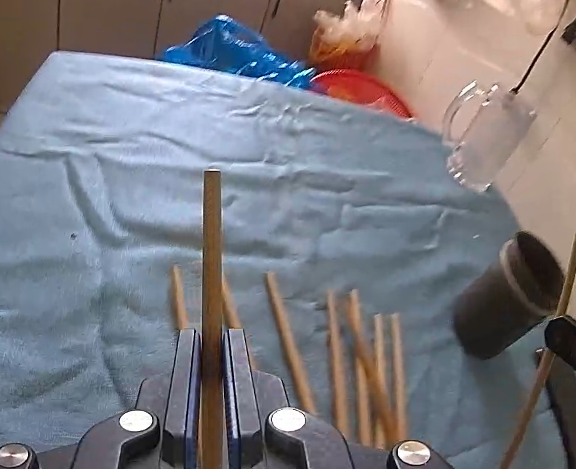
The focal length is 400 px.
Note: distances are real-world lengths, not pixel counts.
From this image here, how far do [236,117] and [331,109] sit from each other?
163mm

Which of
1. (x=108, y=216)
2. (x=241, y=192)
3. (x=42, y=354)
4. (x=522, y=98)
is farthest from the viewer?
(x=522, y=98)

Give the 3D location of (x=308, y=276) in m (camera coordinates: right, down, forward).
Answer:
(0.018, 0.034, 0.334)

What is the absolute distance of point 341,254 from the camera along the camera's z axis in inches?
14.40

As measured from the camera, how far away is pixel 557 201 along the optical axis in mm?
611

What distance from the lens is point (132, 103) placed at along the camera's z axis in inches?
16.18

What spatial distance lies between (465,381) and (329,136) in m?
0.331

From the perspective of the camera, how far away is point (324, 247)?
36.4cm

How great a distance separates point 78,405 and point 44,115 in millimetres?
303

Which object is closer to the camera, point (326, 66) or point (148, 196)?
point (148, 196)

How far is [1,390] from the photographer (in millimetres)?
181

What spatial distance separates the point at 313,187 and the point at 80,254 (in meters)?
0.242

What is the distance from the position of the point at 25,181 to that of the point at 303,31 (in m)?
1.295

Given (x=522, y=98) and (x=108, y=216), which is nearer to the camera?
(x=108, y=216)

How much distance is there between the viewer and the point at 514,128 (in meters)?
0.497

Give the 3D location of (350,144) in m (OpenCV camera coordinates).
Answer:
(0.083, -0.114, 0.509)

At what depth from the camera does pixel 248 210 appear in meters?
0.360

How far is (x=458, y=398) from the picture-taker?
0.307 meters

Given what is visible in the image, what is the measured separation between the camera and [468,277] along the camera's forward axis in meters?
0.419

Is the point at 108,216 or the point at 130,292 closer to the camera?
the point at 130,292

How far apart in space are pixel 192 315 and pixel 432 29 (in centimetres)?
102.7

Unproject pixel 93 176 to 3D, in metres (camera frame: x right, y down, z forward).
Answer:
(-0.168, -0.051, 0.320)

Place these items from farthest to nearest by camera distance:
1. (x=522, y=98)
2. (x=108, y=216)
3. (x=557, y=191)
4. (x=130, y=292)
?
(x=522, y=98), (x=557, y=191), (x=108, y=216), (x=130, y=292)
